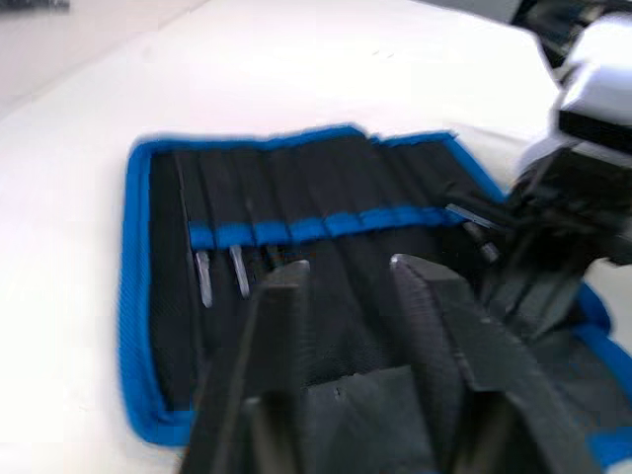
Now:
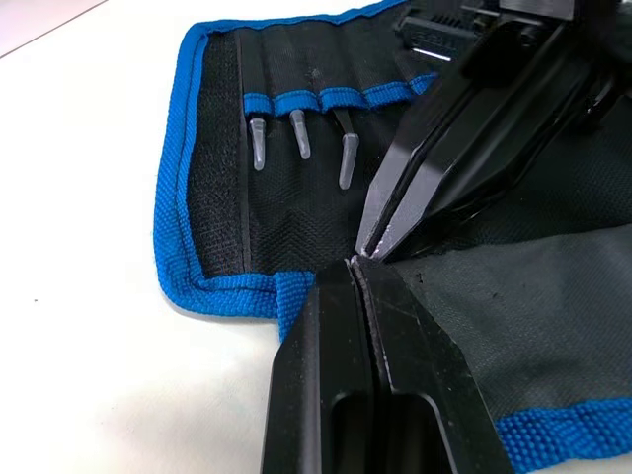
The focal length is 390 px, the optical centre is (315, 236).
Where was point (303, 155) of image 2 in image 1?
[243, 293]
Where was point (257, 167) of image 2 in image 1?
[206, 305]
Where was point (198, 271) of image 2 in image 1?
[161, 405]
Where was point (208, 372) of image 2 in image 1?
out of view
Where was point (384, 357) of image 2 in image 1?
on the gripper
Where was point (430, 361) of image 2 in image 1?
on the gripper
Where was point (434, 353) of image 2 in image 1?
on the gripper
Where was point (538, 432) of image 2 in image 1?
out of view
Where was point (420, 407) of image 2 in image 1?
on the gripper
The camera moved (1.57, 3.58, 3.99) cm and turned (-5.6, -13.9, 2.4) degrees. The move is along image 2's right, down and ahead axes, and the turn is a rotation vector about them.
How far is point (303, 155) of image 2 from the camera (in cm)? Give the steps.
In image 1: (243, 293)
Lens distortion: small
Corrected for the turn = (243, 293) rotated by (5.6, 13.9, -2.4) degrees = (340, 255)
Disparity in y = 255 − 155 = 100 px
Pixels from centre = 255 − 236 = 19 px
Depth = (focal length × move down − pixels from centre × move ahead) ÷ disparity = (390 × 3.58 − 19 × 3.99) ÷ 100 = (1396.2 − 75.81) ÷ 100 = 1320.39 ÷ 100 = 13.2 cm
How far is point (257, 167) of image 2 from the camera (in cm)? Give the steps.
In image 1: (206, 305)
Lens distortion: small
Corrected for the turn = (206, 305) rotated by (5.6, 13.9, -2.4) degrees = (306, 267)
Disparity in y = 267 − 167 = 100 px
Pixels from centre = 267 − 236 = 31 px
Depth = (focal length × move down − pixels from centre × move ahead) ÷ disparity = (390 × 3.58 − 31 × 3.99) ÷ 100 = (1396.2 − 123.69) ÷ 100 = 1272.51 ÷ 100 = 12.7 cm
